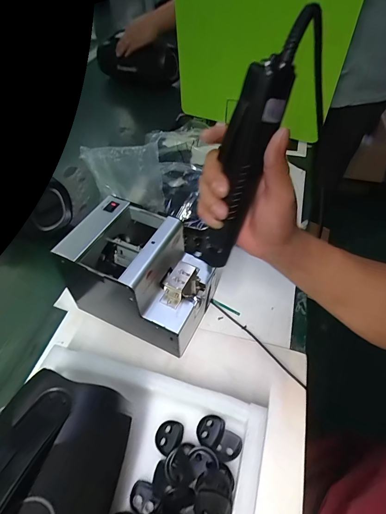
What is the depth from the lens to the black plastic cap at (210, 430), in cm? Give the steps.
Opposite edges: (212, 414), (212, 450)
Real size across the view ~ 4.1 cm
Size in pixels = 450 - 414 = 36 px
Focal length ~ 300 px
Distance from the camera = focal length * real size / size in pixels = 300 * 4.1 / 36 = 34.2 cm
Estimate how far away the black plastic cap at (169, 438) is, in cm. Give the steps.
Opposite edges: (167, 420), (166, 456)
Real size across the view ~ 4.1 cm
Size in pixels = sqrt((167 - 166)**2 + (456 - 420)**2) = 36 px
Distance from the camera = focal length * real size / size in pixels = 300 * 4.1 / 36 = 34.2 cm
